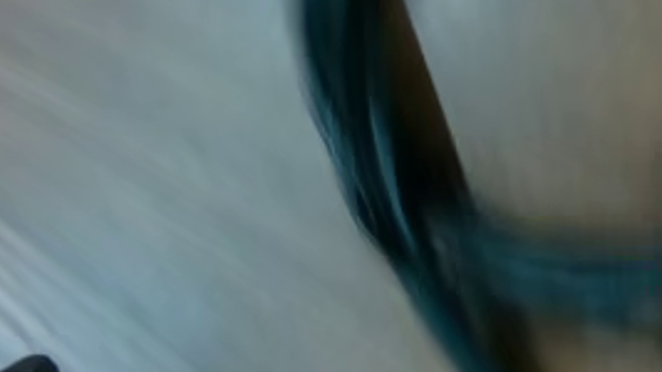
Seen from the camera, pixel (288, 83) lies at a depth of 18 cm.
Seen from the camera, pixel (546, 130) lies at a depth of 16 cm.
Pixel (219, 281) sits 19 cm from the camera.
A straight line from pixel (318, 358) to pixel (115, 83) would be 8 cm long.
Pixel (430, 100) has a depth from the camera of 17 cm.
